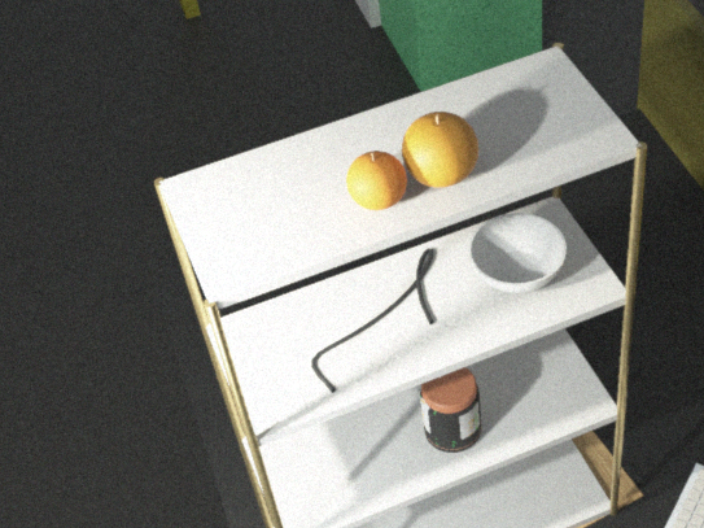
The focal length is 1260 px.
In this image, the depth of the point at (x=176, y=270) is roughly 226cm.
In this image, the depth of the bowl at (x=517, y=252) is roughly 153cm.
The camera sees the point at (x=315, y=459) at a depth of 165cm.
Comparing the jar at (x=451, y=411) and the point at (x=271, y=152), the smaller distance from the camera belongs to the point at (x=271, y=152).
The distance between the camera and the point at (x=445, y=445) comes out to 162cm.
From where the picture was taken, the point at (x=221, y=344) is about 126cm away.
